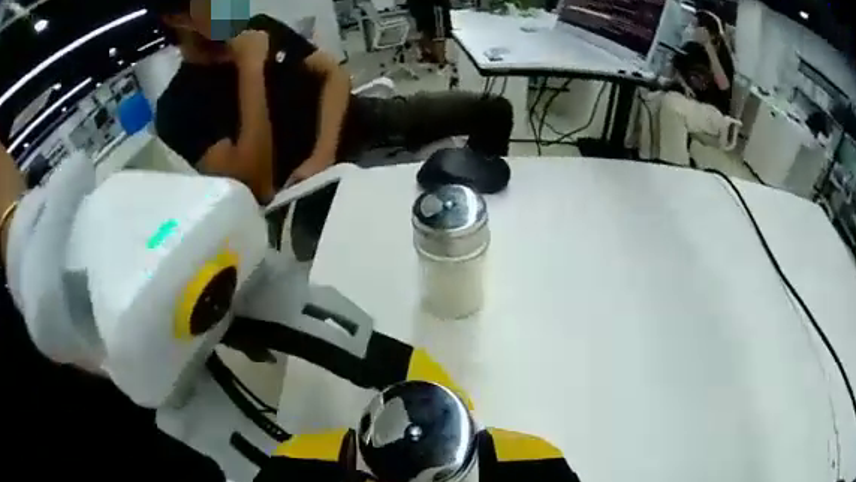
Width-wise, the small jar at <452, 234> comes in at 0.04 m.
